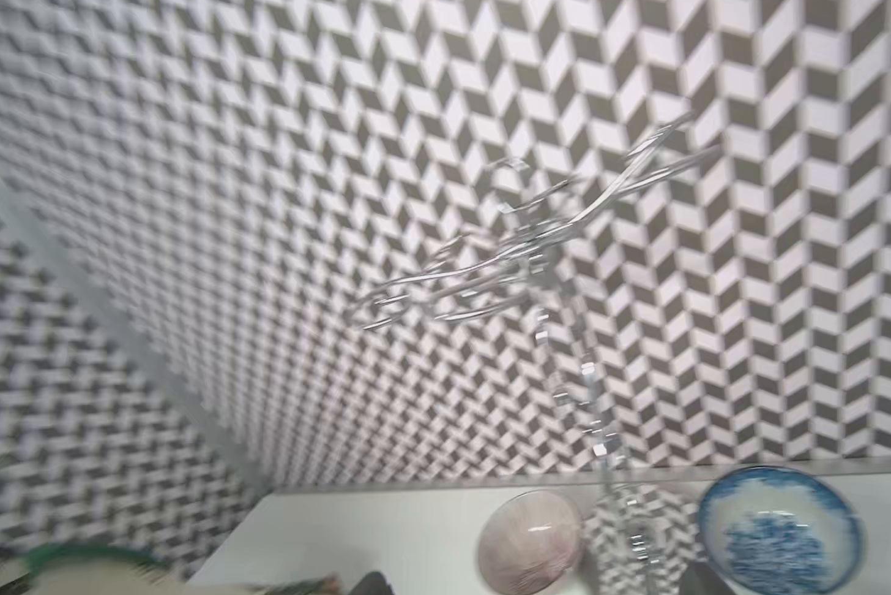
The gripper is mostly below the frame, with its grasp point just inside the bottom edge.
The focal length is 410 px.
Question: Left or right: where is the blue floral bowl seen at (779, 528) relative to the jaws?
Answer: Right

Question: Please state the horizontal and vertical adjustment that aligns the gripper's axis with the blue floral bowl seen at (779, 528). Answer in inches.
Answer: Right 10.5 inches, down 8.9 inches

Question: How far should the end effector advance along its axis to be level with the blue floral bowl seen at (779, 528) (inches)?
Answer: About 8.6 inches

